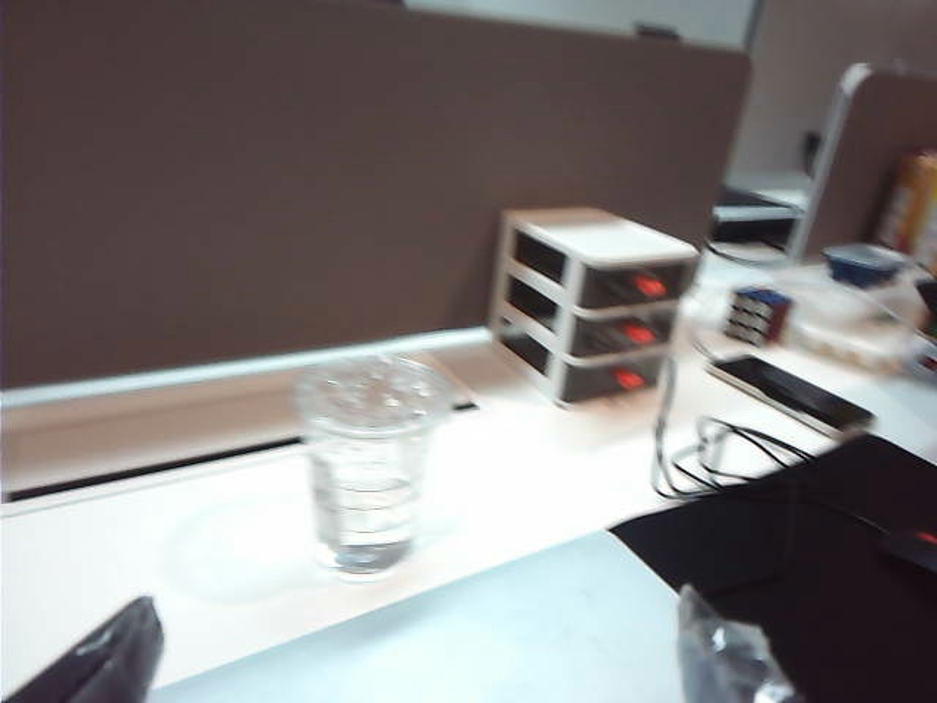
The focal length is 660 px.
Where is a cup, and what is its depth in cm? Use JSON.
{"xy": [366, 460], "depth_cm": 37.0}
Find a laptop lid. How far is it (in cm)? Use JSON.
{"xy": [485, 630], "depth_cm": 36.5}
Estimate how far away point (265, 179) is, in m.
0.57
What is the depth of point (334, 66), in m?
0.56
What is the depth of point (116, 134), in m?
0.50
